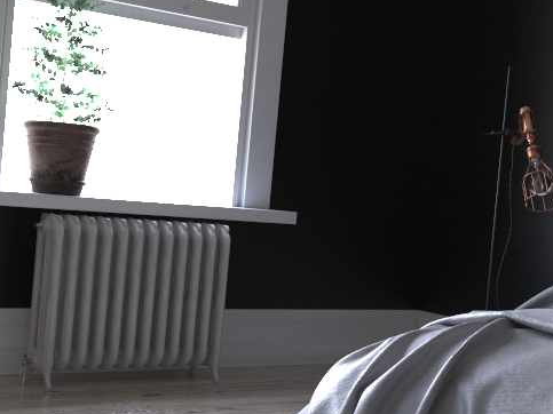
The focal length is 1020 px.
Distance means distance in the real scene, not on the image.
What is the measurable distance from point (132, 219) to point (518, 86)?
256 cm

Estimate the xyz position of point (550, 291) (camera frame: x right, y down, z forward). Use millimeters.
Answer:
(902, 279, 3449)

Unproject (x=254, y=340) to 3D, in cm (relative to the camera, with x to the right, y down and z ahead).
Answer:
(-13, 77, 586)

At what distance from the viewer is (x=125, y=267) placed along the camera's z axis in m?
4.88

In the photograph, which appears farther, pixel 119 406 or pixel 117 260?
pixel 117 260

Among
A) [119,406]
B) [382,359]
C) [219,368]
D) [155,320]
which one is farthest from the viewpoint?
[219,368]

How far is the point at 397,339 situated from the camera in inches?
123

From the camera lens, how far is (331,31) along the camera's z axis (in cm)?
608

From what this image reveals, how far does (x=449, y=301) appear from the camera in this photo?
6.49m

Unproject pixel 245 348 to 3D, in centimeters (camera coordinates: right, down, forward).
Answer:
(-18, 81, 580)

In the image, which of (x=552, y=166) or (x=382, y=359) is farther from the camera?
(x=552, y=166)

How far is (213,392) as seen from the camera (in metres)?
5.01

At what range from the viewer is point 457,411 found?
9.10 feet

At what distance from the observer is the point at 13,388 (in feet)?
15.2

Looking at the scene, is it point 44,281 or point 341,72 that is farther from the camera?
point 341,72

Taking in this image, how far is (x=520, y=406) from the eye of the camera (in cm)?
268

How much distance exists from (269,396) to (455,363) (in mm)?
2300

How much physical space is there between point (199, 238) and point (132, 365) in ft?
2.37

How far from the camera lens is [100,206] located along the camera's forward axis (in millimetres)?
4871

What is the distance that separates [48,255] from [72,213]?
1.41 feet

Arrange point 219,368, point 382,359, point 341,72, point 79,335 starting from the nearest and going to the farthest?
point 382,359 → point 79,335 → point 219,368 → point 341,72

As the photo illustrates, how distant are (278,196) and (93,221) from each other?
1460 millimetres

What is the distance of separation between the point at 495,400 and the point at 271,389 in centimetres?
262
